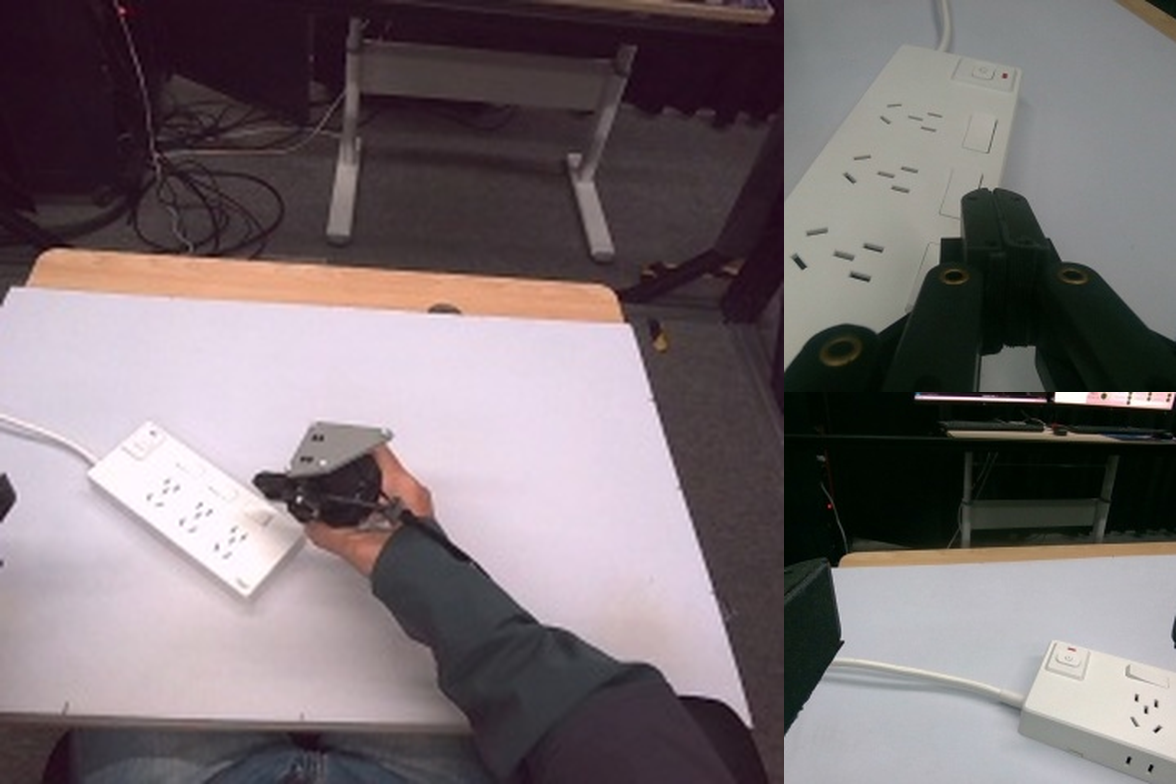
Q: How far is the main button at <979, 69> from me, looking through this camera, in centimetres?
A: 22.8 centimeters.
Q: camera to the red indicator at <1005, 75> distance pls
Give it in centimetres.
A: 22.8 centimeters.
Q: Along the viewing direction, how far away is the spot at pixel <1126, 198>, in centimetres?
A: 21.0 centimeters.
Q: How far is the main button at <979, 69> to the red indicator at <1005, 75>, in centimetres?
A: 1.7 centimeters.
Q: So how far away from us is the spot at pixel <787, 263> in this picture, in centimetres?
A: 12.4 centimeters.
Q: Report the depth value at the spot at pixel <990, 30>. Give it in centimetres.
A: 33.0 centimeters.
